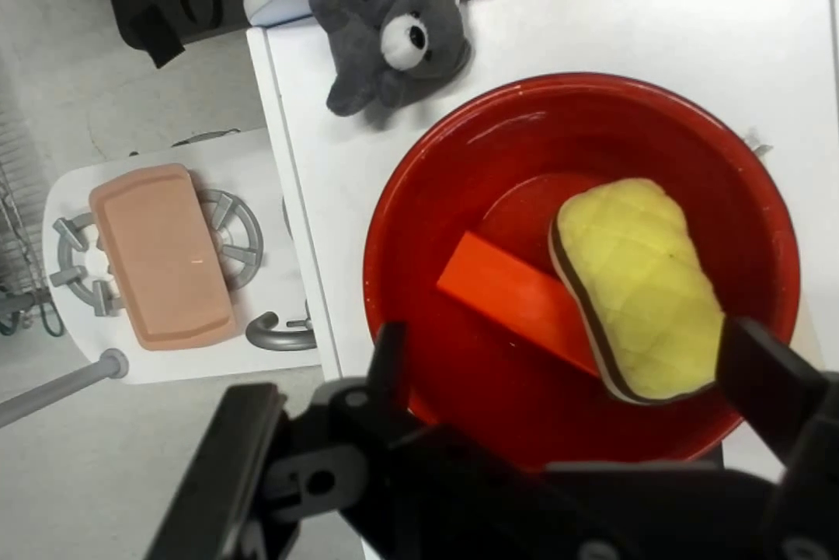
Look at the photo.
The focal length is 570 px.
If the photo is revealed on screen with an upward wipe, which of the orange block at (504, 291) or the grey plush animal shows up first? the orange block
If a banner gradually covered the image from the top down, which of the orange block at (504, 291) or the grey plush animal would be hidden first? the grey plush animal
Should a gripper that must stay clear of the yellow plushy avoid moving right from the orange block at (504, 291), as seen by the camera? yes
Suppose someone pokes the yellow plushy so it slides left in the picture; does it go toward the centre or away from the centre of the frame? toward the centre
